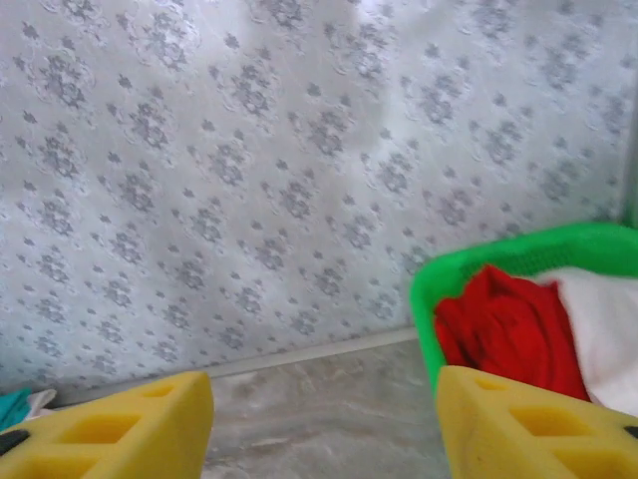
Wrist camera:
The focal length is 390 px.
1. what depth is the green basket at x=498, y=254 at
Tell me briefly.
The depth at the green basket at x=498, y=254 is 462 mm.
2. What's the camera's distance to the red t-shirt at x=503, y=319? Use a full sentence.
The red t-shirt at x=503, y=319 appears at a camera distance of 375 mm.
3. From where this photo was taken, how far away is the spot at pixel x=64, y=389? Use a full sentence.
From the lens, the spot at pixel x=64, y=389 is about 674 mm away.
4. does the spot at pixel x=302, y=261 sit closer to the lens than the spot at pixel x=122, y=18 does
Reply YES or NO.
NO.
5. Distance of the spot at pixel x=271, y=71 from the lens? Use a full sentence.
Measured from the camera, the spot at pixel x=271, y=71 is 370 mm away.
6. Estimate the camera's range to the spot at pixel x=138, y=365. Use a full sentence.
In this image, the depth of the spot at pixel x=138, y=365 is roughly 631 mm.
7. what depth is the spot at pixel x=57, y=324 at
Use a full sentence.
Seen from the camera, the spot at pixel x=57, y=324 lies at a depth of 580 mm.
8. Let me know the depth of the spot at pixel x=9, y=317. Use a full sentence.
From the lens, the spot at pixel x=9, y=317 is about 574 mm away.
